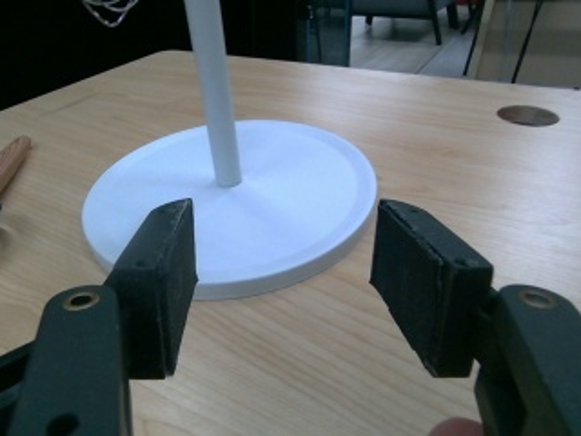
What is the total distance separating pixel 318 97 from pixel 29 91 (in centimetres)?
101.6

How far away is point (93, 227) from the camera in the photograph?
0.805 ft

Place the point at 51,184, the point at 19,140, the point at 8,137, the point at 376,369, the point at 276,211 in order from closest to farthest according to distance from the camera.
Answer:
the point at 376,369
the point at 276,211
the point at 51,184
the point at 19,140
the point at 8,137

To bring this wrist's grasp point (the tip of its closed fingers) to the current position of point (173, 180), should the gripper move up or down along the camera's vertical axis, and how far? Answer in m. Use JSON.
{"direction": "up", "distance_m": 0.034}

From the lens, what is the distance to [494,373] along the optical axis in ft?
0.236

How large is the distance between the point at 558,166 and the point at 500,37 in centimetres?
128.0

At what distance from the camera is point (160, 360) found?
0.075 m

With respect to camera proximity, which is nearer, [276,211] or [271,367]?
[271,367]

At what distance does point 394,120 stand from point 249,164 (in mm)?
160

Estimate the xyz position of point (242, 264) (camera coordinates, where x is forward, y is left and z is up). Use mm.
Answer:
(217, 27, -26)

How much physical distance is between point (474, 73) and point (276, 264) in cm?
150.6

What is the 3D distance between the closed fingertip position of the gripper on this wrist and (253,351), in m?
0.093

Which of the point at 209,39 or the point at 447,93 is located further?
the point at 447,93

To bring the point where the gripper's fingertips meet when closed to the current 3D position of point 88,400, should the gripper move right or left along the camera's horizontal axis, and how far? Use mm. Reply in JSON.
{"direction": "left", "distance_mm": 26}

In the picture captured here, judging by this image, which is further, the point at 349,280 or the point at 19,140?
the point at 19,140

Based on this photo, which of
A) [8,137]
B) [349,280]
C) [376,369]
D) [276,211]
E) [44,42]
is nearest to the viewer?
[376,369]

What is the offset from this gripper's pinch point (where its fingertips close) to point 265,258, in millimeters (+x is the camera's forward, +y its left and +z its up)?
(107, 15, -16)

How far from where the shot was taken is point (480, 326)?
76mm

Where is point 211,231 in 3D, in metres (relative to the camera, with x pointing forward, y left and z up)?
(0.241, 0.049, -0.008)

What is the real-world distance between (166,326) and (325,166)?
0.236m

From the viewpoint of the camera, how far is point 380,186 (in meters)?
0.292

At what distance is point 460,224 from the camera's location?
254 millimetres

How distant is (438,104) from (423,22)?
3.703 meters

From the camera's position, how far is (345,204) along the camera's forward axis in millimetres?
257

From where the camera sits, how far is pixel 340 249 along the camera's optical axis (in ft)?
0.749

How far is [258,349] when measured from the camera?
0.185 metres

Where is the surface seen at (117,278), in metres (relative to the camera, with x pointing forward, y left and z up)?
(0.070, 0.032, -0.011)
